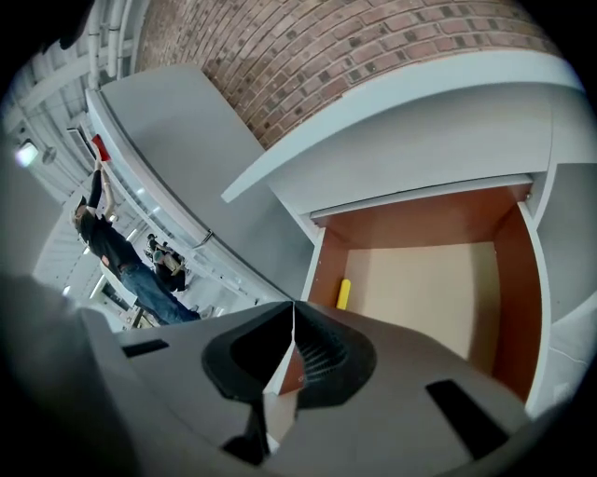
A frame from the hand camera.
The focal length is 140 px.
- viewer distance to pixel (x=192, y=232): 16.3 inches
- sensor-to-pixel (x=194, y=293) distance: 81.7 inches
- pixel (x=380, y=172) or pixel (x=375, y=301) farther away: pixel (x=375, y=301)
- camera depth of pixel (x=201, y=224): 17.2 inches
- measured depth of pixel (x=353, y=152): 4.2 inches
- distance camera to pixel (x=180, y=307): 37.2 inches
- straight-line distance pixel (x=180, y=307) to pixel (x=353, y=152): 60.0 inches
